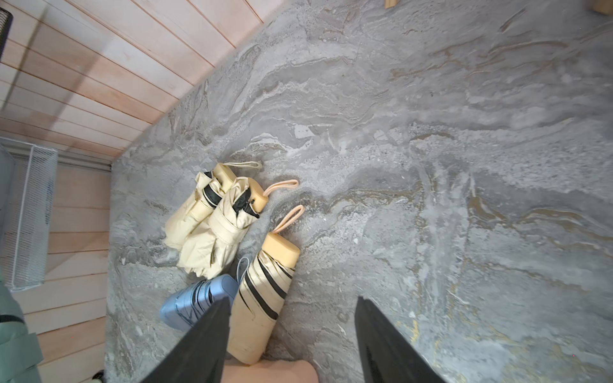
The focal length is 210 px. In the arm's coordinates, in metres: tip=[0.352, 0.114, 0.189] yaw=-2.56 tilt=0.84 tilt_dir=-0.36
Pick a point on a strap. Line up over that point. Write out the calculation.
Strap: at (290, 184)
Going straight down, the gripper lands at: (382, 263)
Error right in the picture ≈ -0.123 m
Error up in the picture ≈ 0.097 m
Picture right, in the arm's axes = (cos(yaw), sin(yaw)) = (cos(-2.56), sin(-2.56)) = (-0.836, -0.549)
Picture up, in the arm's axes = (-sin(yaw), cos(yaw)) = (0.549, -0.836)
Move = error right × picture right + error up × picture up = -0.123 × (-0.836, -0.549) + 0.097 × (0.549, -0.836) = (0.156, -0.014) m
New position = tip + move = (0.352, 0.114) + (0.156, -0.014) = (0.508, 0.100) m
Length of the move = √(0.156² + (-0.014)²) = 0.157 m
Already lined up (within 0.02 m)? 0.157 ≥ 0.02, so no
